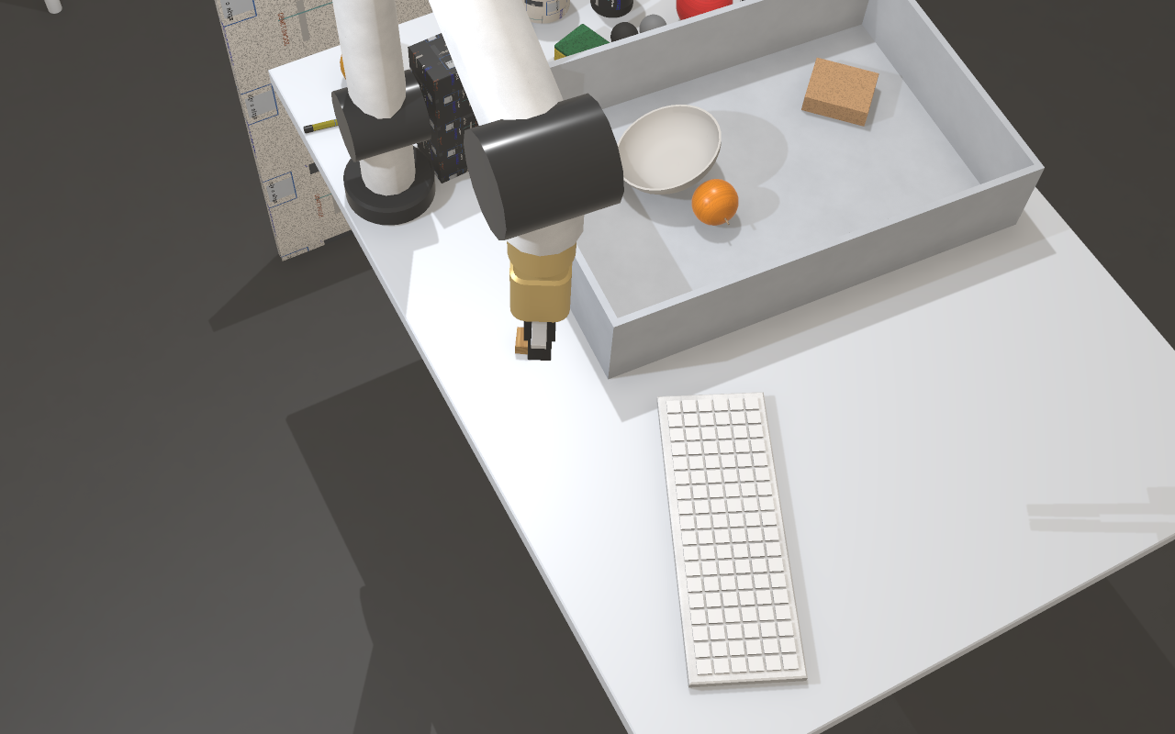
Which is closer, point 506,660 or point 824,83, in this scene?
point 824,83

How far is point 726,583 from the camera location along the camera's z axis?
158.8cm

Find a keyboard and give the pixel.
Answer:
(729, 541)

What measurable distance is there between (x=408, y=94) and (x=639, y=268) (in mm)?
365

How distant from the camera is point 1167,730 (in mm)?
2259

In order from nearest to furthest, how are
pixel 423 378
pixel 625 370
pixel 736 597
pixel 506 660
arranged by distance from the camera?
pixel 736 597 < pixel 625 370 < pixel 506 660 < pixel 423 378

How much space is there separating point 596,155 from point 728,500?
2.221 ft

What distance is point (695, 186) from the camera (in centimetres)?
188.8

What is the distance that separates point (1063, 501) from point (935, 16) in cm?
164.7

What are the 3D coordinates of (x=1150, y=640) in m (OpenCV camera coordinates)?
(0.928, 0.452, 2.335)

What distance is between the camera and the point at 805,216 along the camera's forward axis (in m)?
1.87

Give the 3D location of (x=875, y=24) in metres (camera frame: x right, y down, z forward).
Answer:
(0.410, -0.488, 2.018)

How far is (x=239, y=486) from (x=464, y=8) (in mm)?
1488

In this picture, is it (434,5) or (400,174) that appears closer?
(434,5)

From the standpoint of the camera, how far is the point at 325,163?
1.89m

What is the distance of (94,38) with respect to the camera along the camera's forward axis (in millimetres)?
2903

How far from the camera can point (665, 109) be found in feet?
6.22

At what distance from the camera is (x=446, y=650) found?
227.6cm
